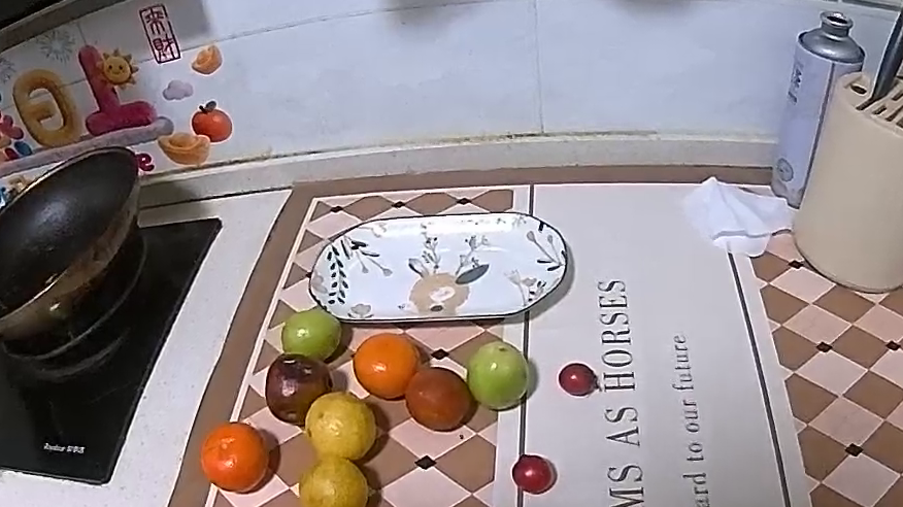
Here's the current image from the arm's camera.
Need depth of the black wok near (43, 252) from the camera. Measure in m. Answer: About 0.655 m.
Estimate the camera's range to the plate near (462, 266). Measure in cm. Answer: About 68.1 cm.
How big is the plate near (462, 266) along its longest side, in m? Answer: About 0.277 m.
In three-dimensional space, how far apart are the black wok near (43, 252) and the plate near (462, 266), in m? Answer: About 0.583 m.
